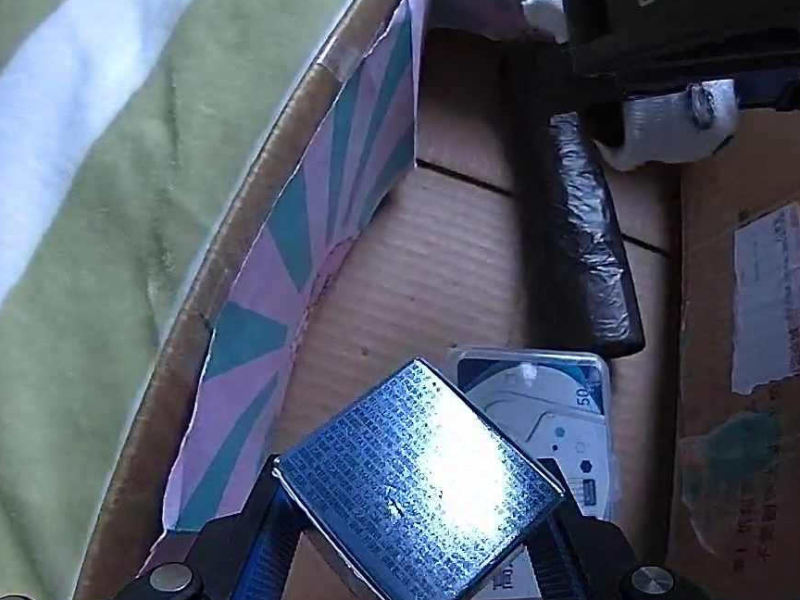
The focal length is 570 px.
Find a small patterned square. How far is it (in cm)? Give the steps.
Position in the image: (420, 494)
Opposite edges: (341, 555), (484, 419)
Apparent size = √((484 - 341)² + (555 - 419)²) = 197 px
Actual size ≈ 3.7 cm
Distance from the camera = focal length · actual size / apparent size = 570 · 3.7 / 197 = 10.7 cm
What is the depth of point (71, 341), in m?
0.19
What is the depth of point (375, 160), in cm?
18.6
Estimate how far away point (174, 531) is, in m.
0.10
